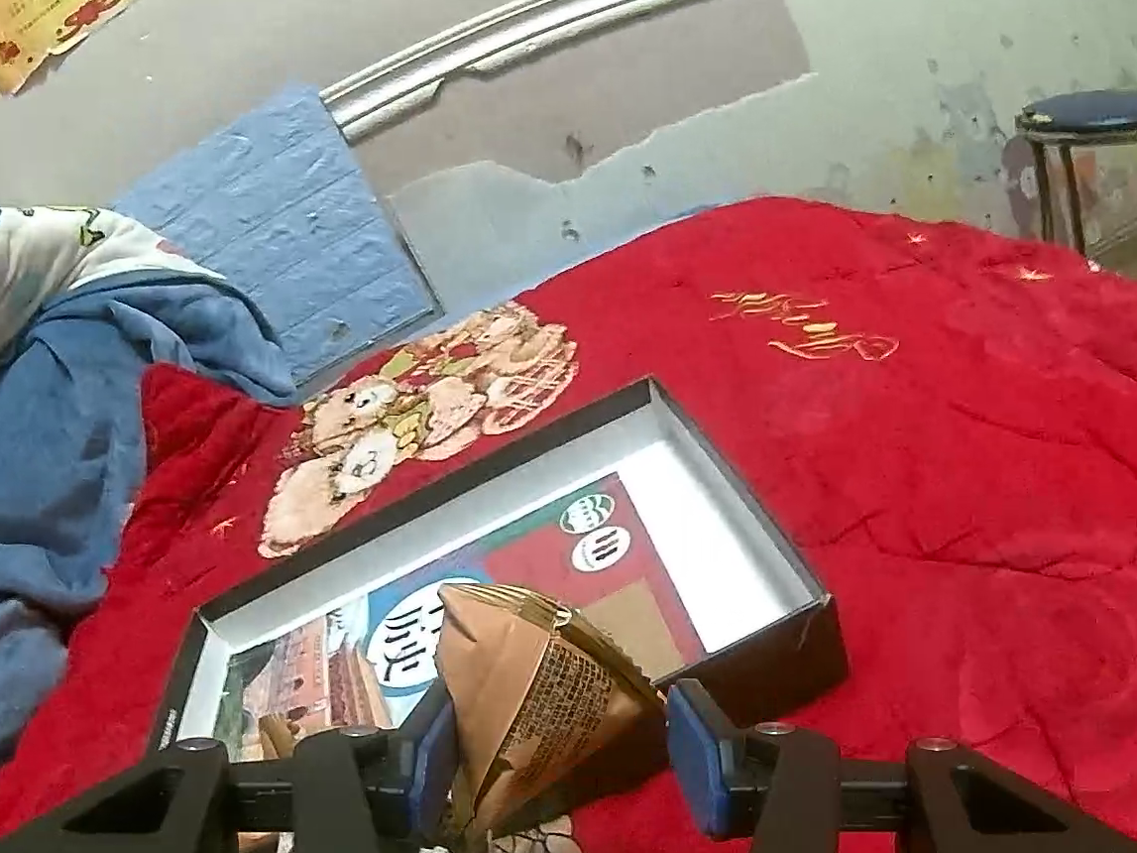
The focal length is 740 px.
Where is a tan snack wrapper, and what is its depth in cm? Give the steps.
Location: (541, 687)
Endpoints: (444, 606), (567, 772)
Size in pixels = √((567 - 444)² + (772 - 606)²) = 207 px
Real size ≈ 4.0 cm
Depth = focal length × real size / size in pixels = 740 × 4.0 / 207 = 14.3 cm
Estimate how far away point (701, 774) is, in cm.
10.6
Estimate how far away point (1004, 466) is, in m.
0.28
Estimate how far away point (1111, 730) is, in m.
0.17
